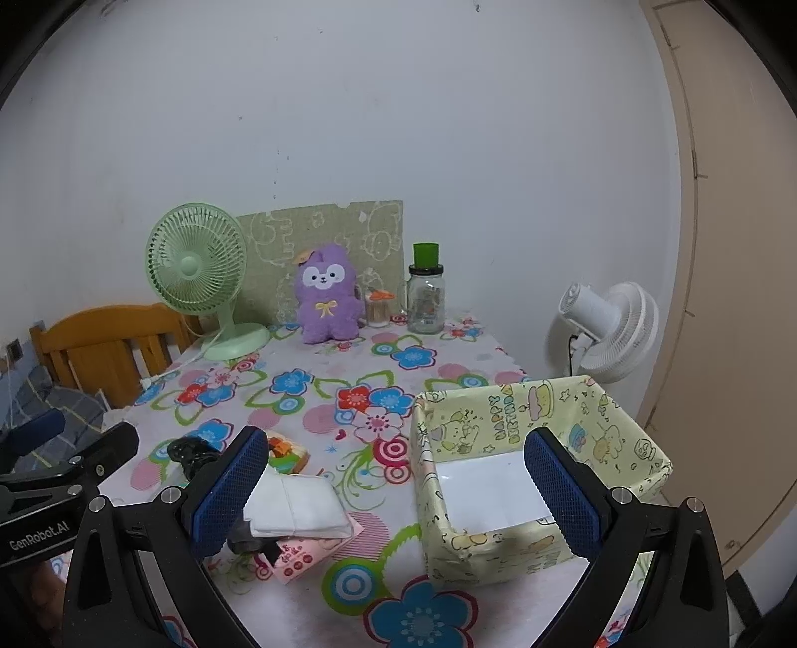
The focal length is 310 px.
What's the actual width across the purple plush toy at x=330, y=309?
Maybe 12.6 cm.
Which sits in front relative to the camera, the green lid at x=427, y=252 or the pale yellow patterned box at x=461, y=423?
the pale yellow patterned box
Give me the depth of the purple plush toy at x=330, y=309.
Somewhere near 60.9 cm.
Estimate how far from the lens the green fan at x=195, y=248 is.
Depth: 43.9 cm.
